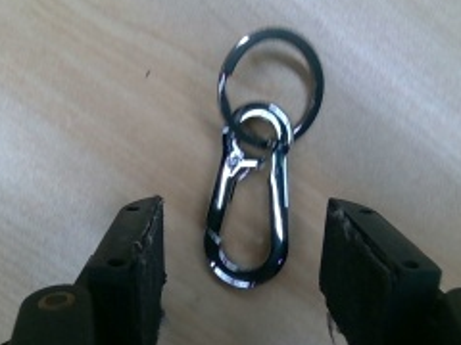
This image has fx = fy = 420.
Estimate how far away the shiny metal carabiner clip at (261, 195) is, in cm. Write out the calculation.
True size ≈ 2.0 cm
Endpoints: (214, 194), (287, 197)
Size in the image = √((287 - 214)² + (197 - 194)²) = 73 px
Depth = focal length · true size / size in the image = 420 · 2.0 / 73 = 11.5 cm
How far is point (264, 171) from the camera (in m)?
0.12
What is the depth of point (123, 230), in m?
0.08
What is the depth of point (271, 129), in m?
0.11
